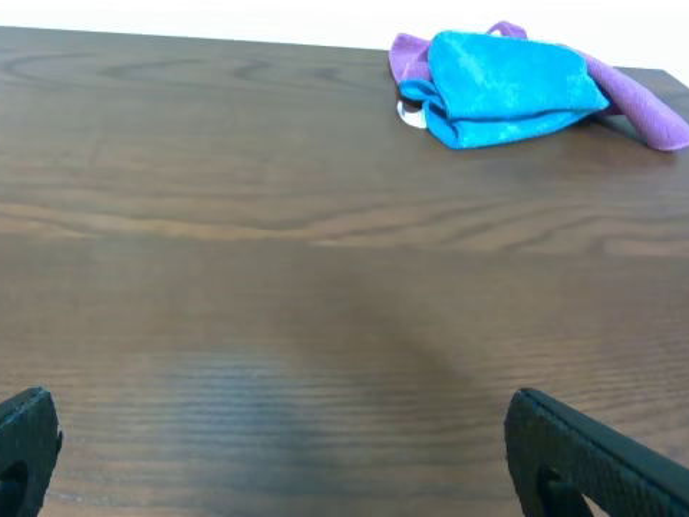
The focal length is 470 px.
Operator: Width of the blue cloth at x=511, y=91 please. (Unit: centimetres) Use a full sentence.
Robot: A grasp on the blue cloth at x=511, y=91 requires a jaw opening of about 9.9 centimetres.
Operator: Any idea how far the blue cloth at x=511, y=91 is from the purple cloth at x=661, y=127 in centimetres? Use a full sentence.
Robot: A straight line from the blue cloth at x=511, y=91 to the purple cloth at x=661, y=127 would be 15.4 centimetres long.
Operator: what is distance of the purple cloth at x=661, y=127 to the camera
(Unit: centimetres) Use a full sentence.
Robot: Seen from the camera, the purple cloth at x=661, y=127 lies at a depth of 43.3 centimetres.
